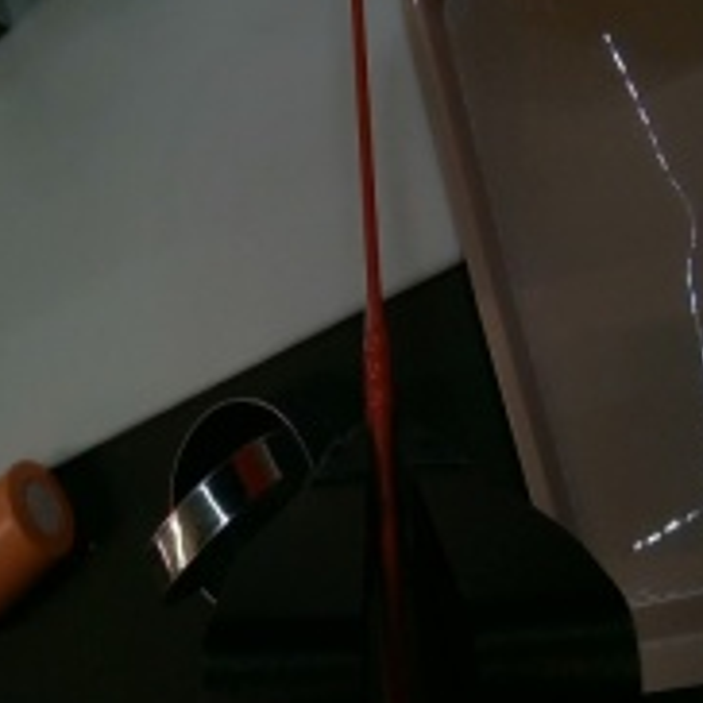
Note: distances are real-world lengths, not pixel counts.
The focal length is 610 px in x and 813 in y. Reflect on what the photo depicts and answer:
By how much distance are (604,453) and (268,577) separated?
15.5 centimetres

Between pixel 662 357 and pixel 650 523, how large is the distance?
42mm

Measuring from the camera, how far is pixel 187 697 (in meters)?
0.23

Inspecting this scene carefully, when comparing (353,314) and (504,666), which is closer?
(504,666)

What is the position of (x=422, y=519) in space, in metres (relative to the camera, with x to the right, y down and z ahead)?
(0.012, 0.021, 0.099)

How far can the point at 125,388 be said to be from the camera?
24.4 cm

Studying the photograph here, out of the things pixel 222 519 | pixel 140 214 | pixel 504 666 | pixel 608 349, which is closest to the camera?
pixel 504 666

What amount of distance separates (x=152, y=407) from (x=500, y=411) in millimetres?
135

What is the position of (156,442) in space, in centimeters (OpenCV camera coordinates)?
(-7.8, 2.7, 24.1)

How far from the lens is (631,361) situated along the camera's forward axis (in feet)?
0.66

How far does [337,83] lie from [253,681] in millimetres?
190

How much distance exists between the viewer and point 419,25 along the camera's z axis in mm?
215

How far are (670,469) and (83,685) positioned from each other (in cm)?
23.5

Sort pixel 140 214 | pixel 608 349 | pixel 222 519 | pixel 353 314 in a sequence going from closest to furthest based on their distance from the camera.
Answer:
pixel 222 519 < pixel 608 349 < pixel 353 314 < pixel 140 214

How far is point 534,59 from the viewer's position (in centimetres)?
21.3

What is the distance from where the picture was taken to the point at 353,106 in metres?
0.23

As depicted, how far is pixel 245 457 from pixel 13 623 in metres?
0.15

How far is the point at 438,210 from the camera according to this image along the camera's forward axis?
217mm

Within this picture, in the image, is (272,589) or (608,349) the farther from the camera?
(608,349)

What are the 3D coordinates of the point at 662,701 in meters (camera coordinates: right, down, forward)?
(0.104, 0.087, 0.196)

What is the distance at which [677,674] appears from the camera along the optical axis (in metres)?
0.19

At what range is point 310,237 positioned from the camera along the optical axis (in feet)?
0.75

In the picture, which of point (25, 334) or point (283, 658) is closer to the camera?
point (283, 658)
